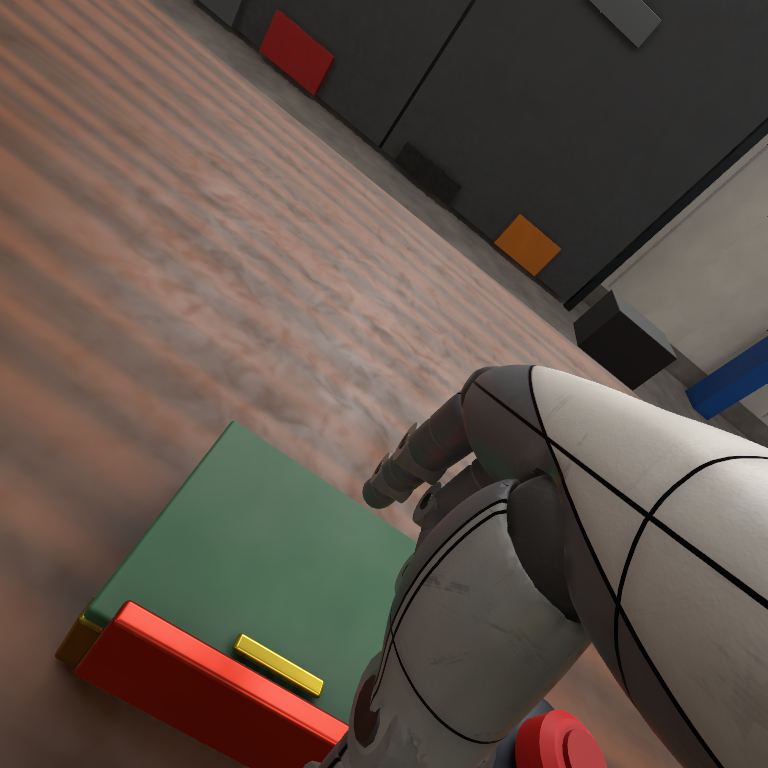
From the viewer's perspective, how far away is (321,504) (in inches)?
11.28

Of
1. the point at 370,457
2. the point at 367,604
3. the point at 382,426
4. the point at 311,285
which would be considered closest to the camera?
the point at 367,604

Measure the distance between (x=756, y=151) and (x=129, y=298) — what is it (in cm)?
509.5

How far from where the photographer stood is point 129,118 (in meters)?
0.545

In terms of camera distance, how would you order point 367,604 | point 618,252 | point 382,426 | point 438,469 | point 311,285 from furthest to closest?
point 618,252
point 311,285
point 382,426
point 367,604
point 438,469

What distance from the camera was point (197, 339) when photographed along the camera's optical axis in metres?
0.399

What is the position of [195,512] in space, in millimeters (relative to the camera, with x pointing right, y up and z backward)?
(-90, -62, -241)

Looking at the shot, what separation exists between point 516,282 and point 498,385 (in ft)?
13.574

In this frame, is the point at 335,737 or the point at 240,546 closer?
the point at 335,737

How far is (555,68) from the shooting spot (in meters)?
3.485

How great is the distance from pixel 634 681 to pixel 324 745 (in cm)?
16.2

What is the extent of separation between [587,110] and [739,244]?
1960 mm

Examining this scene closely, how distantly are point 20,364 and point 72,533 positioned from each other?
0.372ft

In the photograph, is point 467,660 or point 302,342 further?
point 302,342

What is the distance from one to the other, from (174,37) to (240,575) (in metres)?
0.848

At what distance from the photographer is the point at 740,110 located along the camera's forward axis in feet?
11.108

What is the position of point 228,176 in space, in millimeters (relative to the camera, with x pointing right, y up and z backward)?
(-183, 244, -591)

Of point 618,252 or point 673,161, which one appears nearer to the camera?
point 673,161

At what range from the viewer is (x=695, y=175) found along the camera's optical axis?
143.51 inches

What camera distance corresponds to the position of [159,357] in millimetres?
366

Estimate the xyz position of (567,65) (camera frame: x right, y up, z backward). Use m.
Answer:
(1.264, 2.194, -3.461)

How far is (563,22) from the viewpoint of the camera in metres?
3.340

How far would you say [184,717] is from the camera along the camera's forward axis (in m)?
0.184
